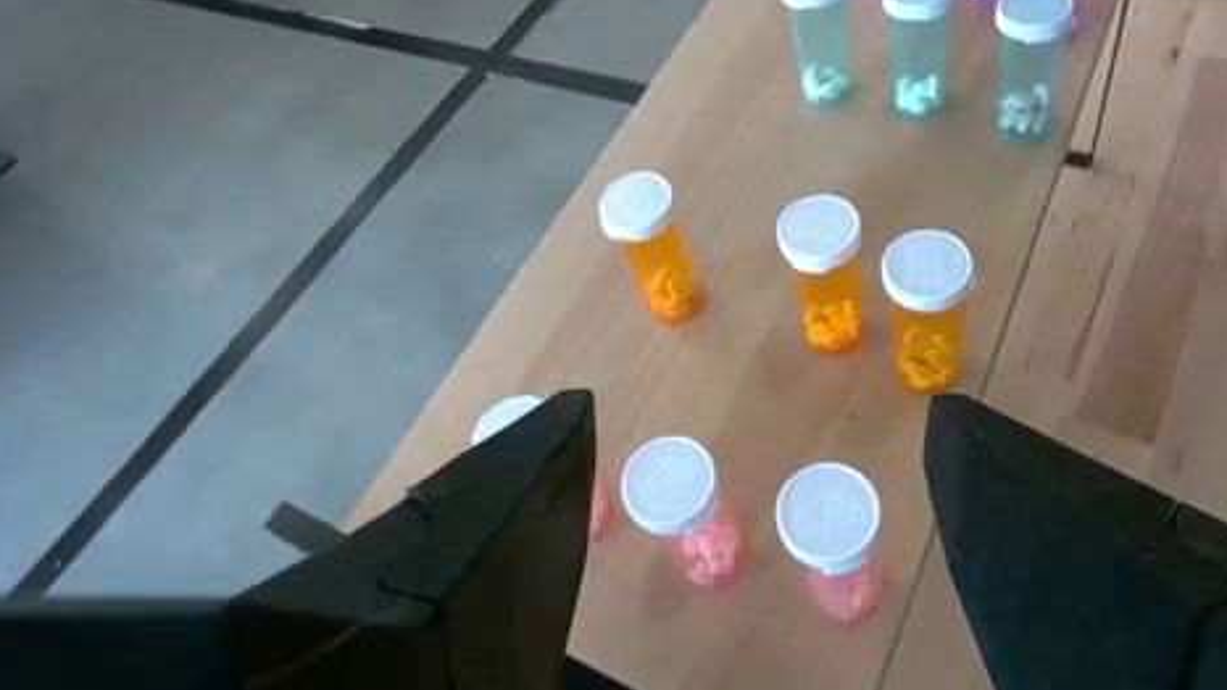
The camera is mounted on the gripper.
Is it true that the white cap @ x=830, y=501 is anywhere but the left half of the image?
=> Yes
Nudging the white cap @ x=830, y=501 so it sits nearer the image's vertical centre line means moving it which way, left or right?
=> Left
